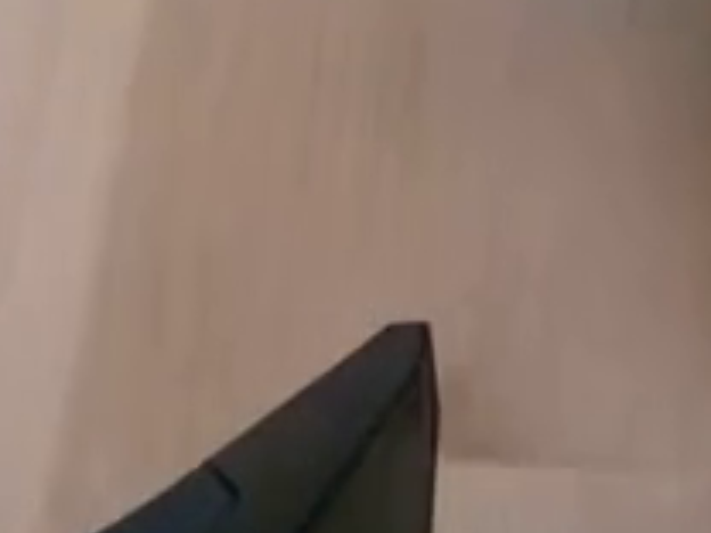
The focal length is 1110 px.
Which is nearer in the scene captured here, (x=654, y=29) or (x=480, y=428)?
(x=480, y=428)

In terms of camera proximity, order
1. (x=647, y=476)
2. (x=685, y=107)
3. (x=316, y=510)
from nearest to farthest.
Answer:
1. (x=316, y=510)
2. (x=647, y=476)
3. (x=685, y=107)

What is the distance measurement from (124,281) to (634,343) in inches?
2.99

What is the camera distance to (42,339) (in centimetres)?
17.1

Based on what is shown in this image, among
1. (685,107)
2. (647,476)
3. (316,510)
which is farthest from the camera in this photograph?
(685,107)

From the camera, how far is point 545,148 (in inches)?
6.93

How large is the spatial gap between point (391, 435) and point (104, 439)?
0.084 metres

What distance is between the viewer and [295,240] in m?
0.174

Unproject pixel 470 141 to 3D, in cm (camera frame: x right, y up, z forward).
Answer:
(1.9, 2.0, 17.8)

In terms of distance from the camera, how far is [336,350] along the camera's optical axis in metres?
0.166

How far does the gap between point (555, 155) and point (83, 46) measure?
8.0 centimetres

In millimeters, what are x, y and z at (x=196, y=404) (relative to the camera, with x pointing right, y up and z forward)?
(-22, -19, 165)

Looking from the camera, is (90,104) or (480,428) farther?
(90,104)

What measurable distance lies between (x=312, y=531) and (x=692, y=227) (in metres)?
0.114

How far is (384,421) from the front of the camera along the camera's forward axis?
87 millimetres

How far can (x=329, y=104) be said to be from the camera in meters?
0.183

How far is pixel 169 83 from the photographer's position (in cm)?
18.6

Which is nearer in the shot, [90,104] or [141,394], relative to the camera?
[141,394]

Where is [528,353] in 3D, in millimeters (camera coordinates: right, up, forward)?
(26, -13, 163)

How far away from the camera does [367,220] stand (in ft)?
0.570

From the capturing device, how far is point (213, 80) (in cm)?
18.6
